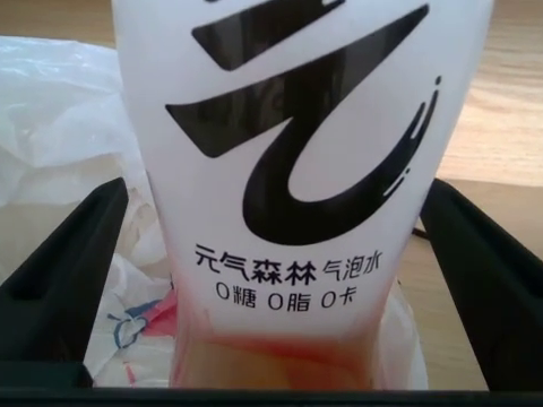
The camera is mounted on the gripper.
Prompt: Looking at this photo, would you say point (42, 127) is nearer to the camera than point (534, 50)?
Response: yep

Prompt: From the camera, how far is point (51, 178)? In inches, please.
Response: 7.2 in

Prompt: What depth would a depth sensor at the camera report for point (25, 102)? In inches, please.
Response: 6.5 in

Prompt: How far apart, point to point, are point (534, 50) and point (25, 102)? In inches, please.
Response: 13.9 in

Prompt: Which is the closer of the two, point (465, 156) or point (19, 162)?
Response: point (19, 162)

